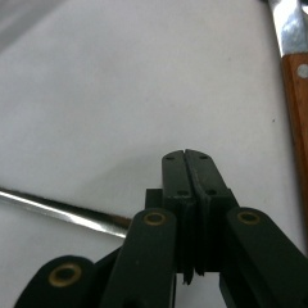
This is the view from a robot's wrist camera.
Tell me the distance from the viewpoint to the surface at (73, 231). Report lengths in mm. 111 millimetres.
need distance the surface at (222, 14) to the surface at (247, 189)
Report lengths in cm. The distance is about 8.5 centimetres.
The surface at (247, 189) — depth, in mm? I'd say 119 millimetres.
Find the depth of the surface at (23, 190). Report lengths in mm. 112 millimetres, roughly.
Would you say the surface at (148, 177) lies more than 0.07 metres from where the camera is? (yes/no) Yes
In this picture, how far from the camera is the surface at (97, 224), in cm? Maybe 11.0 centimetres.
